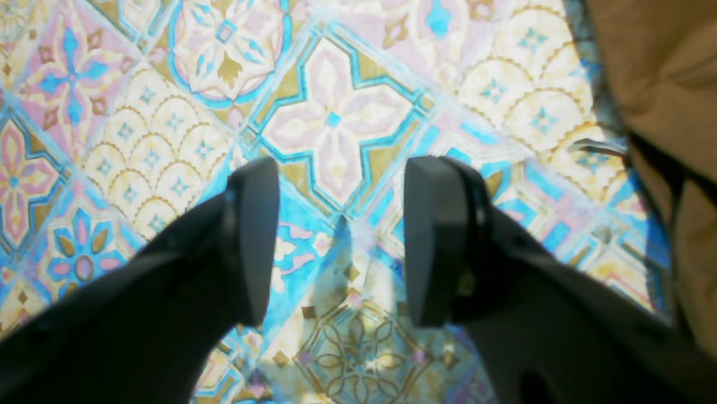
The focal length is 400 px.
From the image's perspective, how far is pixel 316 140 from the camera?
8.77 inches

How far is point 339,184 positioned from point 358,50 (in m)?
0.074

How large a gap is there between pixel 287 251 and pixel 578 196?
0.153 metres

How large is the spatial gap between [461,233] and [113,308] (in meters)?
0.065

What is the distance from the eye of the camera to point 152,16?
0.838ft

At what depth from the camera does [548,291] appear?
0.070m

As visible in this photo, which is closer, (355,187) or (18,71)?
(355,187)

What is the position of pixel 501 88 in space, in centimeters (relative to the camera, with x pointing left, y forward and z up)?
(-7.1, 19.6, 5.6)

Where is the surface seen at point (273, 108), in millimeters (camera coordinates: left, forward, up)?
(50, 230, 54)

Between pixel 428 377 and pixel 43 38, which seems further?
pixel 43 38

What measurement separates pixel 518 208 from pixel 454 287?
0.393 feet

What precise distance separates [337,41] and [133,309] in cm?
19.1

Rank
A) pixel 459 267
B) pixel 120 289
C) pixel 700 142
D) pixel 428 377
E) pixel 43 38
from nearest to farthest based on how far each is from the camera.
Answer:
pixel 120 289 < pixel 459 267 < pixel 700 142 < pixel 428 377 < pixel 43 38

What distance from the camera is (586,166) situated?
18.5 centimetres

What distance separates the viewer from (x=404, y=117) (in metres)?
0.209

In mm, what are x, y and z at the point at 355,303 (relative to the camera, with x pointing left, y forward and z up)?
(2, 213, -55)

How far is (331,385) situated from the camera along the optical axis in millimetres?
215

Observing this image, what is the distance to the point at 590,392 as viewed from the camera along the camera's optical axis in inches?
2.37

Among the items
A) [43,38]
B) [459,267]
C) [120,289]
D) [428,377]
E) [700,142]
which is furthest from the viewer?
[43,38]

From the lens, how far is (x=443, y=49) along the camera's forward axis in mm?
205

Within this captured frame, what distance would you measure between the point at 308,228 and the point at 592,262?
5.64 inches

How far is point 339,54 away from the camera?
0.220 metres
